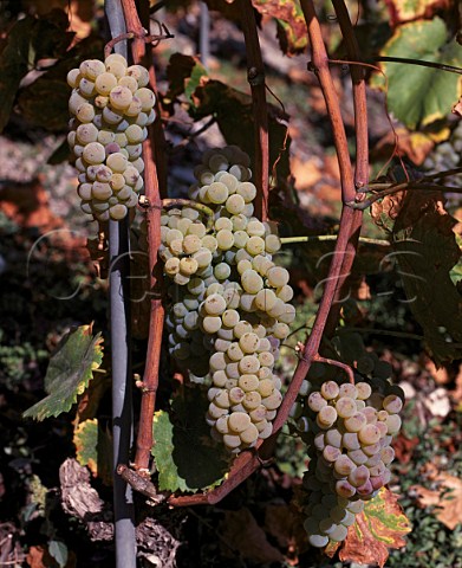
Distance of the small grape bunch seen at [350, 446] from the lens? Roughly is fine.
approximately 76 centimetres
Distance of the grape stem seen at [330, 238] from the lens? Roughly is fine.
approximately 85 centimetres
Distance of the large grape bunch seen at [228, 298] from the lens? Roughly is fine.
approximately 77 centimetres
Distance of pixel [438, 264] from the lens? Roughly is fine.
approximately 82 centimetres
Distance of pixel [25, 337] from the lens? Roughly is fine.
approximately 122 centimetres
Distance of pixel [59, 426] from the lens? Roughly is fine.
approximately 108 centimetres
